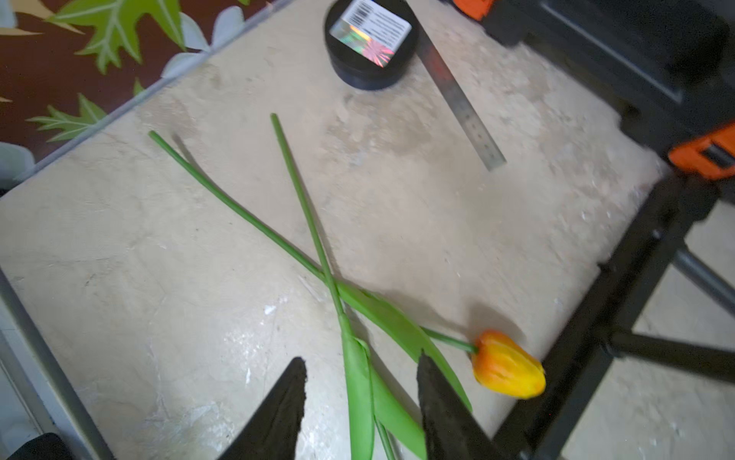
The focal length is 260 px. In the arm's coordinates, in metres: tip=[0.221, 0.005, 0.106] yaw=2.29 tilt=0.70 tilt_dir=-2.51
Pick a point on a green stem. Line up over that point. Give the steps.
Green stem: pixel (455, 344)
Going straight down, the gripper lands at: (355, 334)
Error right in the picture ~ 0.074 m
Error up in the picture ~ -0.009 m
Picture right, in the arm's axes = (cos(yaw), sin(yaw)) = (cos(2.29), sin(2.29)) = (-0.659, 0.752)
Picture up, in the arm's axes = (-sin(yaw), cos(yaw)) = (-0.752, -0.659)
Move = error right * picture right + error up * picture up = 0.074 * (-0.659, 0.752) + (-0.009) * (-0.752, -0.659) = (-0.042, 0.062) m
Goal = tip + move = (0.221, 0.005) + (-0.042, 0.062) = (0.179, 0.067) m
Distance to move = sqrt((-0.042)**2 + 0.062**2) = 0.075 m
Lined up to begin with (within 0.02 m)? 0.075 >= 0.02, so no
